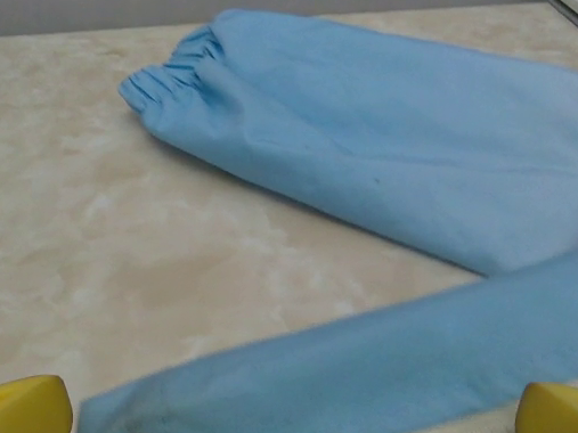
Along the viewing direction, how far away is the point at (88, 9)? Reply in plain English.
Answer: The point at (88, 9) has a depth from the camera of 16.0 inches.
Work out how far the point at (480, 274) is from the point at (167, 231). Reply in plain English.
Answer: A string stretched from the point at (480, 274) to the point at (167, 231) would measure 5.7 inches.
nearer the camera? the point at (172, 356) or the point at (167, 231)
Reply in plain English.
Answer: When the point at (172, 356) and the point at (167, 231) are compared by distance to the camera, the closer is the point at (172, 356).
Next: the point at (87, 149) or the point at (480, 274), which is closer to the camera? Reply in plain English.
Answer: Between the point at (87, 149) and the point at (480, 274), the lens is nearest to the point at (480, 274).
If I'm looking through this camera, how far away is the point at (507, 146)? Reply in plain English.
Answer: The distance from the camera to the point at (507, 146) comes out to 9.0 inches.
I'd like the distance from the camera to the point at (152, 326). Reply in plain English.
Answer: The point at (152, 326) has a depth from the camera of 7.2 inches.
